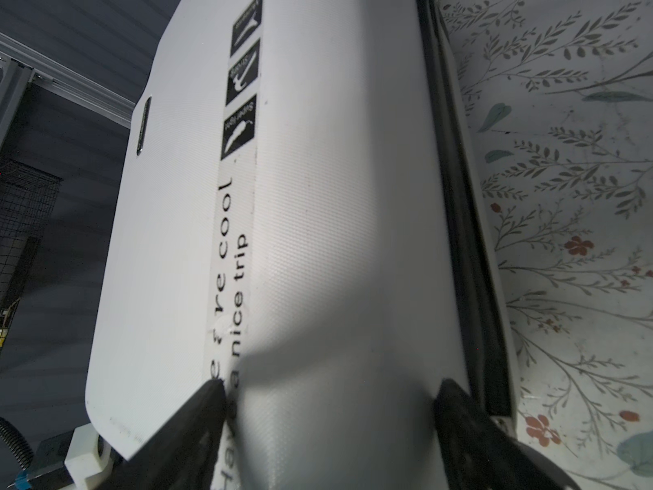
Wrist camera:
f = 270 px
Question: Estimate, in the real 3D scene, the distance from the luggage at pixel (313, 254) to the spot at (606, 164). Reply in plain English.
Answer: It's about 9.7 inches.

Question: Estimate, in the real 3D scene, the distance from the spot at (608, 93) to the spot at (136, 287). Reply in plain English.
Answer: It's about 14.7 inches.

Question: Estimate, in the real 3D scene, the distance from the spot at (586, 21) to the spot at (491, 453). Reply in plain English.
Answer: It's about 12.9 inches.

